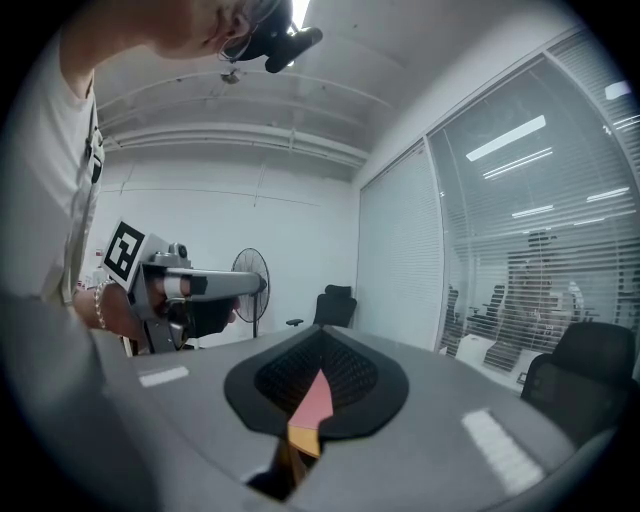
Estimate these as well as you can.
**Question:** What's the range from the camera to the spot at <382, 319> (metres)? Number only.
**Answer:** 1.31

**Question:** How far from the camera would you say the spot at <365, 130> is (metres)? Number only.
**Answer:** 1.74

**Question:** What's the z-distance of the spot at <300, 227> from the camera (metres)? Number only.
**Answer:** 1.97

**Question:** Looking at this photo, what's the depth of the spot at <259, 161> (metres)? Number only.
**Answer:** 1.90

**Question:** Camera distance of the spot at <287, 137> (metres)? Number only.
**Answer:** 1.48

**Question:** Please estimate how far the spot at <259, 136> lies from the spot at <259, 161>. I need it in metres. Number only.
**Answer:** 0.46

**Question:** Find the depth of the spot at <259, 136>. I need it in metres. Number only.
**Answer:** 1.47

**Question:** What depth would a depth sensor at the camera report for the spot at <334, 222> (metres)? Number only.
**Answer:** 2.08

